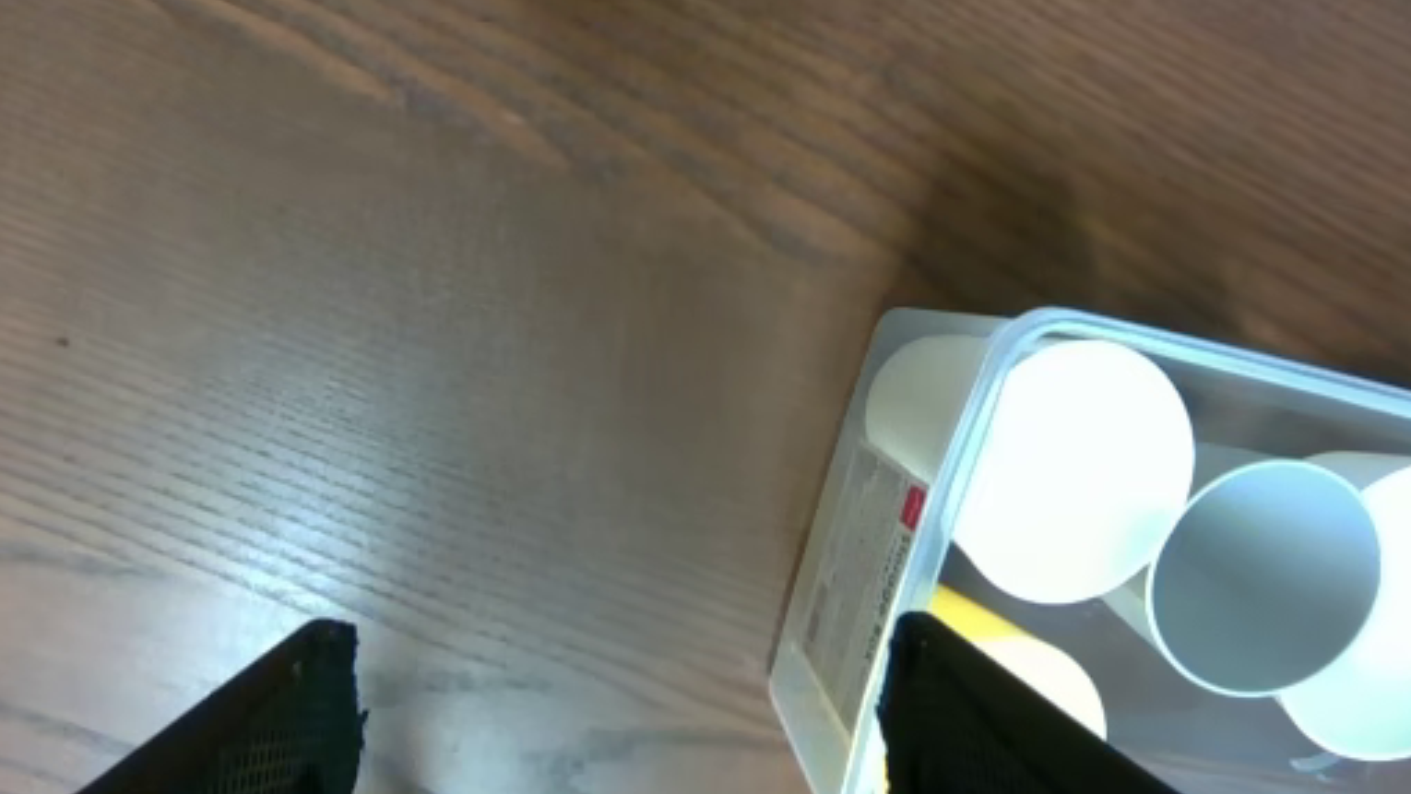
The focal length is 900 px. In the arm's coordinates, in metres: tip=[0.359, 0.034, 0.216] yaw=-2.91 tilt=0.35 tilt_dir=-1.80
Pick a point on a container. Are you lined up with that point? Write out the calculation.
Container: at (856, 551)
Where the gripper would land: (494, 348)
Offset right in the image ≈ 0.120 m
Offset up in the image ≈ -0.065 m
Image right, in the arm's axes = (cos(yaw), sin(yaw)) = (cos(-2.91), sin(-2.91)) = (-0.973, -0.230)
Image up, in the arm's axes = (-sin(yaw), cos(yaw)) = (0.230, -0.973)
Move = offset right × image right + offset up × image up = 0.120 × (-0.973, -0.230) + (-0.065) × (0.230, -0.973) = (-0.132, 0.036) m
Goal = tip + move = (0.359, 0.034) + (-0.132, 0.036) = (0.227, 0.070) m
Length of the move = √((-0.132)² + 0.036²) = 0.137 m
Lined up (within 0.02 m)? 0.137 ≥ 0.02, so no
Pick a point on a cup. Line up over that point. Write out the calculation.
Cup: at (1384, 706)
Where the gripper would land: (494, 348)
Offset right in the image ≈ 0.331 m
Offset up in the image ≈ -0.131 m
Image right, in the arm's axes = (cos(yaw), sin(yaw)) = (cos(-2.91), sin(-2.91)) = (-0.973, -0.230)
Image up, in the arm's axes = (-sin(yaw), cos(yaw)) = (0.230, -0.973)
Move = offset right × image right + offset up × image up = 0.331 × (-0.973, -0.230) + (-0.131) × (0.230, -0.973) = (-0.352, 0.051) m
Goal = tip + move = (0.359, 0.034) + (-0.352, 0.051) = (0.007, 0.085) m
Length of the move = √((-0.352)² + 0.051²) = 0.356 m
Already lined up (within 0.02 m)? 0.356 ≥ 0.02, so no
